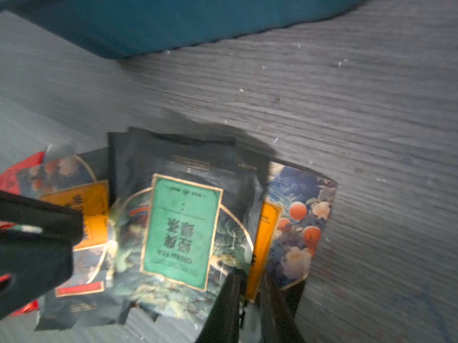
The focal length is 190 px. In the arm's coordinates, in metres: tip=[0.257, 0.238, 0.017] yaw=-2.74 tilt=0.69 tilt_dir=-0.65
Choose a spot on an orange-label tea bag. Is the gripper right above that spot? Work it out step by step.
Orange-label tea bag: at (266, 226)
Going straight down, the gripper lands at: (256, 282)
Offset right in the image ≈ 0.008 m
Offset up in the image ≈ 0.027 m
Image right, in the arm's axes = (cos(yaw), sin(yaw)) = (cos(-2.74), sin(-2.74)) = (-0.920, -0.391)
Image up, in the arm's axes = (-sin(yaw), cos(yaw)) = (0.391, -0.920)
Move = offset right × image right + offset up × image up = 0.008 × (-0.920, -0.391) + 0.027 × (0.391, -0.920) = (0.003, -0.028) m
Target = tip + move = (0.257, 0.238) + (0.003, -0.028) = (0.260, 0.210) m
Distance to move = √(0.003² + (-0.028)²) = 0.028 m
Lined up (within 0.02 m)? 0.028 ≥ 0.02, so no
